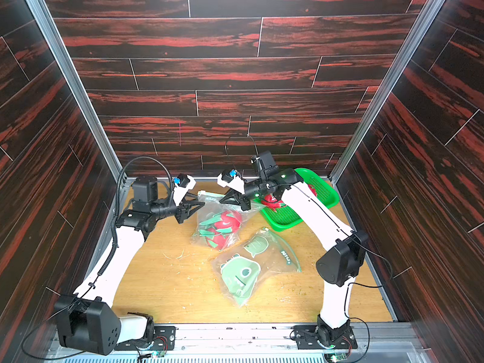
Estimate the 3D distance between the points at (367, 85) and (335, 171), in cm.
44.1
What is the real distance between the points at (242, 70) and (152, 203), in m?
0.590
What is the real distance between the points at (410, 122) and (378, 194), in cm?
28.6
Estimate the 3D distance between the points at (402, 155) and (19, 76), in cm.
125.5
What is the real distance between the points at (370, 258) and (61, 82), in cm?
143.1
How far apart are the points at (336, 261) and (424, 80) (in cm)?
70.2
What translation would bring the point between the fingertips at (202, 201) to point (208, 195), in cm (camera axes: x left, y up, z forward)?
-1.8, 1.9, -0.2
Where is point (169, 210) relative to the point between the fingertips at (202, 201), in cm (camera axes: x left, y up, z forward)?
9.2, -2.7, -8.2
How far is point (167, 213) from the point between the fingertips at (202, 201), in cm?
13.4
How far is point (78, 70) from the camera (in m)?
0.828
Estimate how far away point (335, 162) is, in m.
1.191
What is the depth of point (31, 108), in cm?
67.0
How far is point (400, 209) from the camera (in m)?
0.804
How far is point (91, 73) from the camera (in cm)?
83.3
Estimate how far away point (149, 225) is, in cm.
57.5
